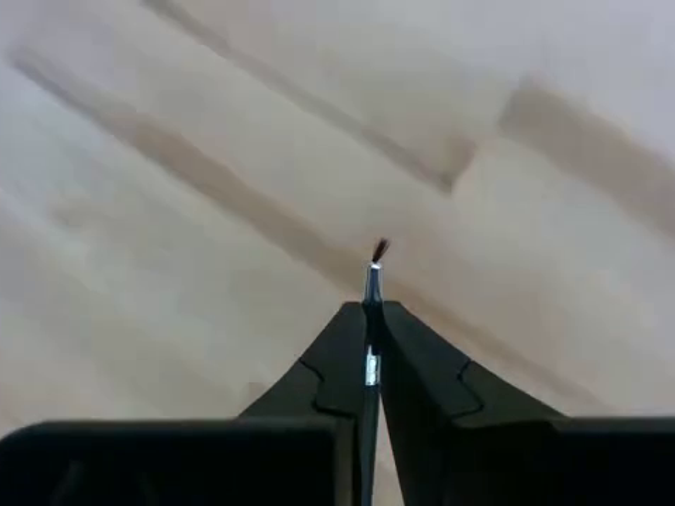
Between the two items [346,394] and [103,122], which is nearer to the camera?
[346,394]

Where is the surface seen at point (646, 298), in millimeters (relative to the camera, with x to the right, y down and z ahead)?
(98, 15, 144)

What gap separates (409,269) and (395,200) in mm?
23

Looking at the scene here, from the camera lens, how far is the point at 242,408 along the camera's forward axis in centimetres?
16.2

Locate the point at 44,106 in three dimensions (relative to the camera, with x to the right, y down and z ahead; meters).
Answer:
(-0.104, -0.052, 0.159)

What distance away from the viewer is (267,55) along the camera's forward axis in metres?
0.150

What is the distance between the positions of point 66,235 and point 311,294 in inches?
3.58

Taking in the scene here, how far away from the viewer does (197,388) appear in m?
0.163

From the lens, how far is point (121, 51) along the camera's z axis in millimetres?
155

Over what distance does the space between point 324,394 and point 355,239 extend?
3.59 inches

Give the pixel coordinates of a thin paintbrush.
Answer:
(374, 287)

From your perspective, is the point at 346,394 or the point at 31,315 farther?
the point at 31,315

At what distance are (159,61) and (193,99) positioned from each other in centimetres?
1.8

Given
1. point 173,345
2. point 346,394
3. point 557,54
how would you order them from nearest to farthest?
1. point 346,394
2. point 557,54
3. point 173,345

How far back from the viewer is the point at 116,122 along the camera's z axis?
0.516ft

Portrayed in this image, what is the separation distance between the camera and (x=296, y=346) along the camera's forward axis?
0.517ft

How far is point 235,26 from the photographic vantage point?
0.493 ft

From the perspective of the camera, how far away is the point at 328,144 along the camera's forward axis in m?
0.150
